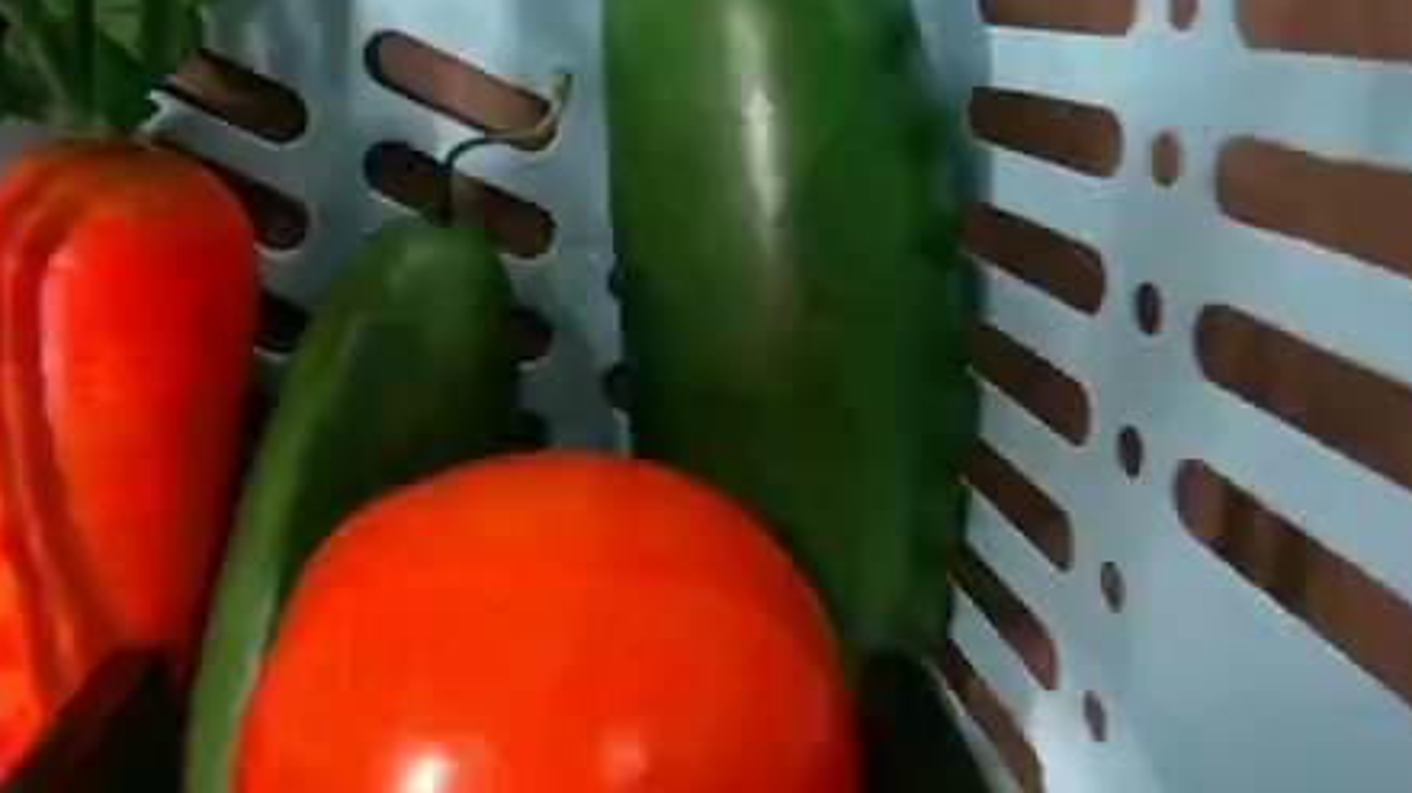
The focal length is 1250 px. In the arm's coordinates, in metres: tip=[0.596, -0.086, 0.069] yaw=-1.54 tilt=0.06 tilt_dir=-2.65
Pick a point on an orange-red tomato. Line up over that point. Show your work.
Orange-red tomato: at (547, 756)
Spot straight below the gripper: (523, 668)
Gap right in the picture ≈ 0.003 m
Gap up in the picture ≈ 0.013 m, after correcting for the viewing angle (in raw pixels, the point is below the landing spot)
Picture right, in the arm's axes = (cos(yaw), sin(yaw)) = (cos(-1.54), sin(-1.54)) = (0.031, -1.000)
Picture up, in the arm's axes = (-sin(yaw), cos(yaw)) = (1.000, 0.031)
Move = gap right × picture right + gap up × picture up = 0.003 × (0.031, -1.000) + 0.013 × (1.000, 0.031) = (0.013, -0.003) m
New position = tip + move = (0.596, -0.086) + (0.013, -0.003) = (0.609, -0.089) m
Length of the move = √(0.013² + (-0.003)²) = 0.013 m
Lined up to begin with (within 0.02 m)? 0.013 < 0.02, so yes
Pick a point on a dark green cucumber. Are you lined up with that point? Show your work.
Dark green cucumber: at (784, 149)
Spot straight below the gripper: (523, 668)
Gap right in the picture ≈ 0.035 m
Gap up in the picture ≈ 0.063 m
Picture right, in the arm's axes = (cos(yaw), sin(yaw)) = (cos(-1.54), sin(-1.54)) = (0.031, -1.000)
Picture up, in the arm's axes = (-sin(yaw), cos(yaw)) = (1.000, 0.031)
Move = gap right × picture right + gap up × picture up = 0.035 × (0.031, -1.000) + 0.063 × (1.000, 0.031) = (0.064, -0.033) m
New position = tip + move = (0.596, -0.086) + (0.064, -0.033) = (0.660, -0.119) m
Length of the move = √(0.064² + (-0.033)²) = 0.072 m
Lined up (within 0.02 m)? 0.072 ≥ 0.02, so no
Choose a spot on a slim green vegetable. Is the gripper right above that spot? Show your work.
Slim green vegetable: at (399, 390)
Spot straight below the gripper: (523, 668)
Gap right in the picture ≈ -0.018 m
Gap up in the picture ≈ 0.029 m
Picture right, in the arm's axes = (cos(yaw), sin(yaw)) = (cos(-1.54), sin(-1.54)) = (0.031, -1.000)
Picture up, in the arm's axes = (-sin(yaw), cos(yaw)) = (1.000, 0.031)
Move = gap right × picture right + gap up × picture up = -0.018 × (0.031, -1.000) + 0.029 × (1.000, 0.031) = (0.028, 0.019) m
New position = tip + move = (0.596, -0.086) + (0.028, 0.019) = (0.624, -0.067) m
Length of the move = √(0.028² + 0.019²) = 0.034 m
Lined up (within 0.02 m)? 0.034 ≥ 0.02, so no
